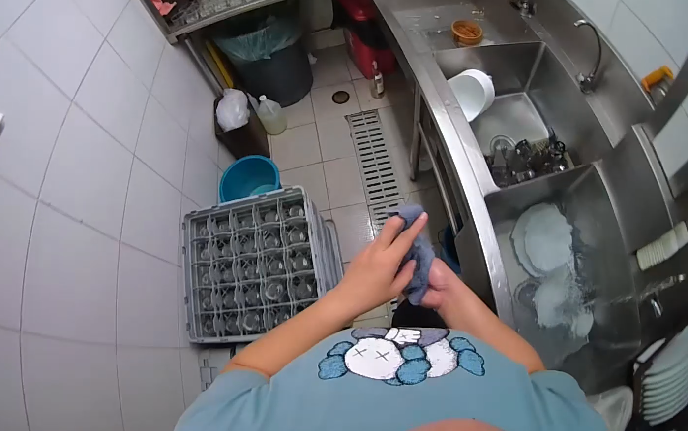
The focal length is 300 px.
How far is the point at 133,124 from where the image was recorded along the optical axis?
804mm

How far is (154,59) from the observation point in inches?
36.98

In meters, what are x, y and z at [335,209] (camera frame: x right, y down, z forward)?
(-0.048, -0.033, 1.641)

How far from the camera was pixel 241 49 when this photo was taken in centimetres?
135.4

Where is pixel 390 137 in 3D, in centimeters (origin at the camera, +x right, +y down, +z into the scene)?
(28.7, -46.2, 176.1)

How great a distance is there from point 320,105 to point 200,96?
0.809 meters

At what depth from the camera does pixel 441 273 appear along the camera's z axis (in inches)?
18.36

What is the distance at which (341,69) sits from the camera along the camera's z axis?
76.76 inches

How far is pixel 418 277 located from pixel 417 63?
25.07 inches

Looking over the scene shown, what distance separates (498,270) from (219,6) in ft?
4.928

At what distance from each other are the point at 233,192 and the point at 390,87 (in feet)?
3.907

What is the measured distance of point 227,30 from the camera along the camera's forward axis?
151.7 cm

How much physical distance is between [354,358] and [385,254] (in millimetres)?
155

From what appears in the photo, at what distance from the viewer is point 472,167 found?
26.19 inches

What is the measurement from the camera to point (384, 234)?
1.392 feet

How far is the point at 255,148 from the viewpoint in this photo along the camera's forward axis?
1.691 meters

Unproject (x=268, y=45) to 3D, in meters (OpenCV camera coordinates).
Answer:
(-0.379, -0.888, 1.375)

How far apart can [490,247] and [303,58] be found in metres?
1.681
